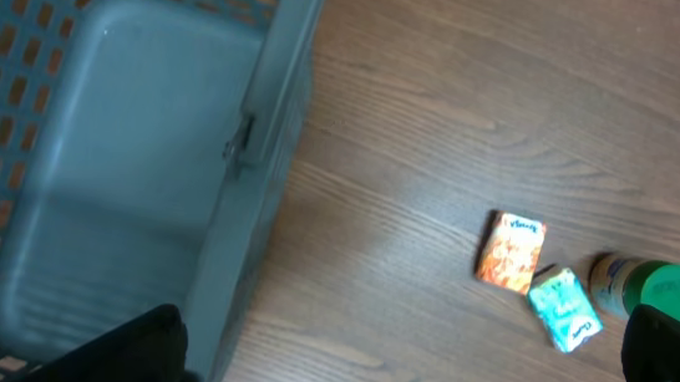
If the teal packet near (556, 295) switched sides relative to the gripper, would it end up on the camera's right?
No
Using clock directions with 12 straight ahead, is the basket near (150, 60) nearer 9 o'clock or 3 o'clock for someone behind the camera facing the same way?
9 o'clock
